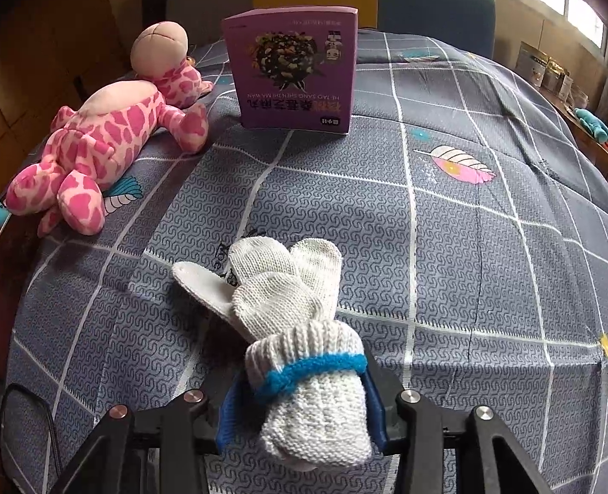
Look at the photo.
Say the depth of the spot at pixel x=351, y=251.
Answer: around 14.7 centimetres
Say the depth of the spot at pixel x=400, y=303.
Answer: around 12.9 centimetres
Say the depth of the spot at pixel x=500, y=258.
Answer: around 14.3 centimetres
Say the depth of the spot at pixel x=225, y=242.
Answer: around 14.9 centimetres
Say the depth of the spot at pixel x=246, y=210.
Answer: around 15.9 centimetres
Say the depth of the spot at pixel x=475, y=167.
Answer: around 19.9 centimetres
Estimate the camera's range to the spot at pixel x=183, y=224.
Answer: around 15.1 centimetres
